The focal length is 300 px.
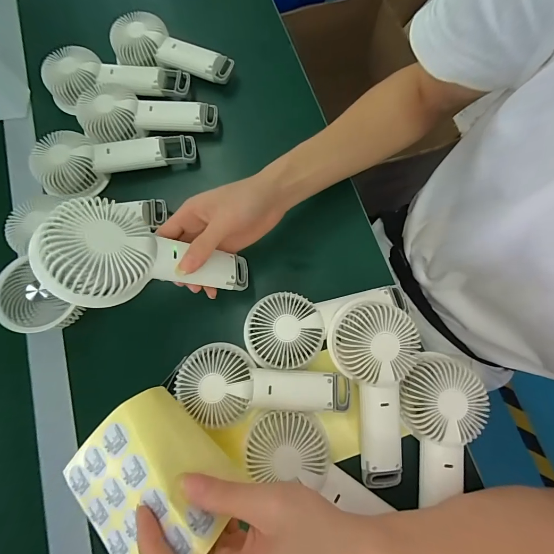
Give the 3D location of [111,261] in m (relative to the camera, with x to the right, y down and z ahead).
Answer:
(-0.130, -0.012, 0.240)

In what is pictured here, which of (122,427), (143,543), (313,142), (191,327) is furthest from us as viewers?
(191,327)

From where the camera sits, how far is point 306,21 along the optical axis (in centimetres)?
74.3

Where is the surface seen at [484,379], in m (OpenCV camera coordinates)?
(0.294, 0.145, 0.432)

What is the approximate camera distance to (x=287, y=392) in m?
0.313

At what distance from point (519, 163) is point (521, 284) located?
0.379ft

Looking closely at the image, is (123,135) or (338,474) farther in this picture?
(123,135)

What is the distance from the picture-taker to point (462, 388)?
0.970 ft

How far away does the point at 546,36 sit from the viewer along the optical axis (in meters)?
0.180

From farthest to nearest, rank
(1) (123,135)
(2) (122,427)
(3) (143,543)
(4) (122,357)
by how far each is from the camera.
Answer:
(4) (122,357)
(1) (123,135)
(2) (122,427)
(3) (143,543)

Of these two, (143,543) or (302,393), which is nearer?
(143,543)

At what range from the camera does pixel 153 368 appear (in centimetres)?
49.0

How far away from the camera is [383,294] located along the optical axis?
13.34 inches

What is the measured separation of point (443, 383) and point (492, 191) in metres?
0.182

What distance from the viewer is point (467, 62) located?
0.239m

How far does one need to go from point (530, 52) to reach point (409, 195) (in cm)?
54.9

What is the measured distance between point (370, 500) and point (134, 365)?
14.76 inches

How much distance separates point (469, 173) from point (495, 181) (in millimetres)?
36

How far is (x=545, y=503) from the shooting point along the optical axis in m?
0.273

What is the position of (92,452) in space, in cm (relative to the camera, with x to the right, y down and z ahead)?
(-13.7, 13.0, 22.5)

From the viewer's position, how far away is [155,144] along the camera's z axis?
39.7 centimetres

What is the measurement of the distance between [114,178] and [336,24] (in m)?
0.731

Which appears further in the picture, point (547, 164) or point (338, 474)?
point (338, 474)
